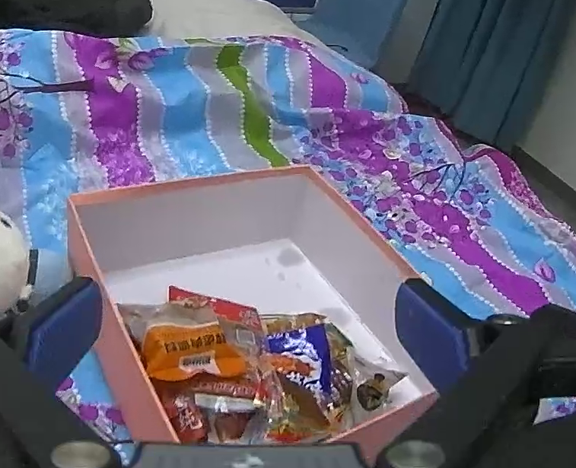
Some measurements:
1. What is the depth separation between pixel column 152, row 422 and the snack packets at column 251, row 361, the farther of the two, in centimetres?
Approximately 12.1 centimeters
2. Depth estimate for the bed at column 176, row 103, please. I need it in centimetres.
Approximately 84.9 centimeters
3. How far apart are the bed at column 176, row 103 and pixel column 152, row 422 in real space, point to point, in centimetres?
Approximately 56.3 centimeters
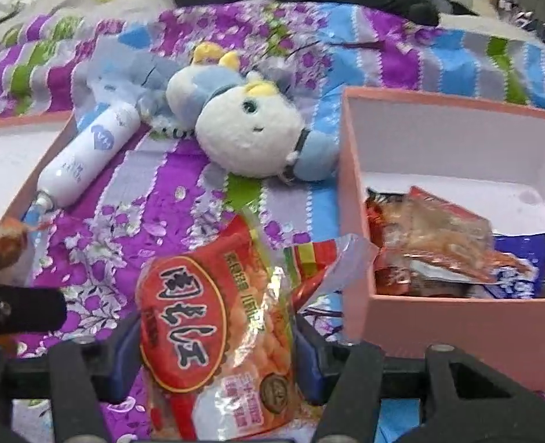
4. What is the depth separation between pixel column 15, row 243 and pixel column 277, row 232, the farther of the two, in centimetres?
Approximately 34.5 centimeters
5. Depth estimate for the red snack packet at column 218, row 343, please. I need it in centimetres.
Approximately 12.0 centimeters
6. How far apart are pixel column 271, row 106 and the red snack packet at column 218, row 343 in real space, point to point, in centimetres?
Approximately 41.2 centimeters
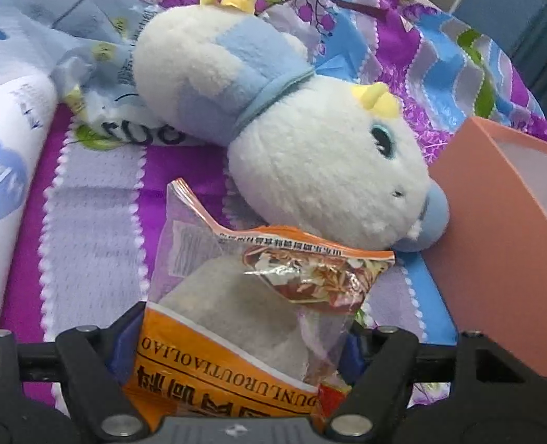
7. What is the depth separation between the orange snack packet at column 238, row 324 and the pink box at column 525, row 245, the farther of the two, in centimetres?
Approximately 11.7 centimeters
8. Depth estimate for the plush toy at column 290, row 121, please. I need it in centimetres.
Approximately 20.9 centimeters
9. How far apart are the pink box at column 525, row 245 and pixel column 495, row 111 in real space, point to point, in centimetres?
Approximately 53.0 centimeters
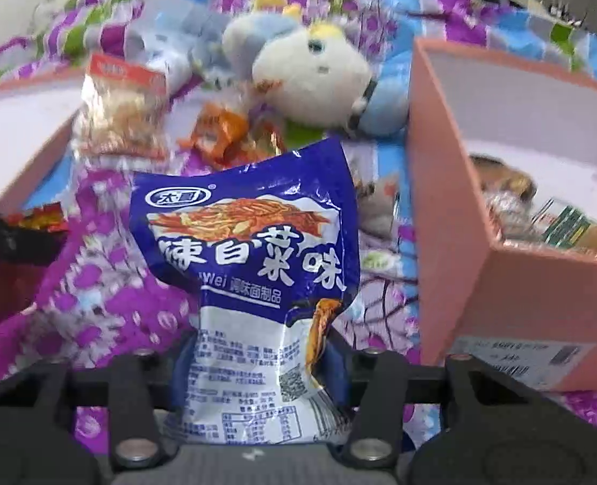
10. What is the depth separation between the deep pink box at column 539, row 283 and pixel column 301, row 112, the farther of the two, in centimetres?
Approximately 25.0 centimeters
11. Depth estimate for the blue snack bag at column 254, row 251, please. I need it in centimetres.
Approximately 14.1 centimeters
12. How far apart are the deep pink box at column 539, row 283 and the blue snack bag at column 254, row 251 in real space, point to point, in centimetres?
Approximately 12.3 centimeters
